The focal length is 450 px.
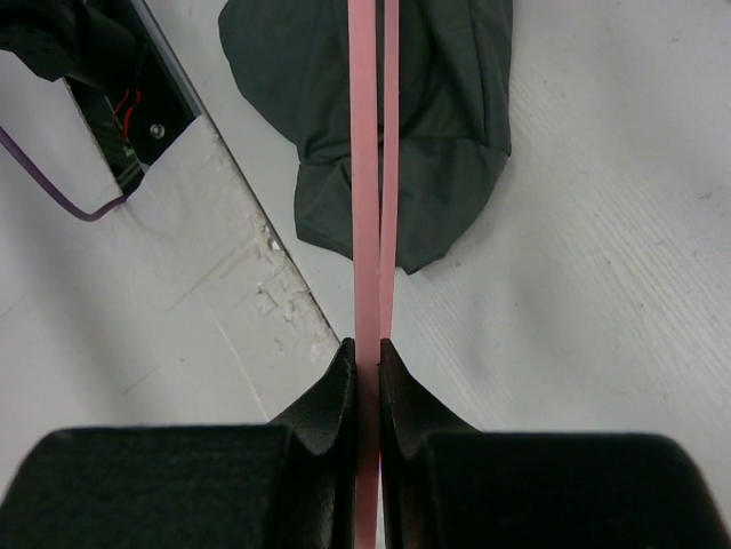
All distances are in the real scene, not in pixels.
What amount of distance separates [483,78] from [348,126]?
0.107 meters

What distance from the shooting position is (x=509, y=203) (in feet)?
1.051

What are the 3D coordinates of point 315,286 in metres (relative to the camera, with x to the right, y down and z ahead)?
(-0.049, 0.004, 0.375)

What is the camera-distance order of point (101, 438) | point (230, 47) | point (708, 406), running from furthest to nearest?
1. point (230, 47)
2. point (708, 406)
3. point (101, 438)

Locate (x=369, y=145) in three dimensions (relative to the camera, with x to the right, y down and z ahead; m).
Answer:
(-0.001, -0.036, 0.121)

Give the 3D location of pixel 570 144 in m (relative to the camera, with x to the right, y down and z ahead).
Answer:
(0.134, -0.094, 0.306)

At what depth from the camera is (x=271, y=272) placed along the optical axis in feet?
1.262

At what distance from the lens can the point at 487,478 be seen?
0.032m

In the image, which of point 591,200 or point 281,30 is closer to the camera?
point 591,200

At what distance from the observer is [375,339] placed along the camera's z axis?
0.120 meters

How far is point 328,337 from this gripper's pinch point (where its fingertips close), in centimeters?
22.3

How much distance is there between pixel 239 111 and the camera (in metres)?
0.403

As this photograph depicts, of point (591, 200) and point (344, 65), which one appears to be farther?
point (344, 65)

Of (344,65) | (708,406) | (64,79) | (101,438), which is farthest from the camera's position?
(64,79)

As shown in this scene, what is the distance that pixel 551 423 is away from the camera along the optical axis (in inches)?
12.23

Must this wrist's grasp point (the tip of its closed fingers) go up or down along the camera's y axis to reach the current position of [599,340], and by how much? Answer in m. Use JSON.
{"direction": "down", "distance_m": 0.021}

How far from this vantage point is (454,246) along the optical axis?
33.4cm

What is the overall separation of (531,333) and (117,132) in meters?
0.436

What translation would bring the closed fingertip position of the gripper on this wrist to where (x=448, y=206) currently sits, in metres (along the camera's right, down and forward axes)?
(0.053, -0.071, 0.167)

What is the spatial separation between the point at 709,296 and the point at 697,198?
62 mm

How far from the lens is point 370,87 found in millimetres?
120

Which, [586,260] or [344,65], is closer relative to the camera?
[586,260]

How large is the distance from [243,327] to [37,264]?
0.936ft

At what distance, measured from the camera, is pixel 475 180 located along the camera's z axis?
0.310m

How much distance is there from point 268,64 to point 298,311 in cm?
20.7

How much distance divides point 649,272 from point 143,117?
450 millimetres

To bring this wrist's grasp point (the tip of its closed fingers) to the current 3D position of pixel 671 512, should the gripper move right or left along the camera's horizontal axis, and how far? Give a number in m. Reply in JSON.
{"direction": "right", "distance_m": 0.022}
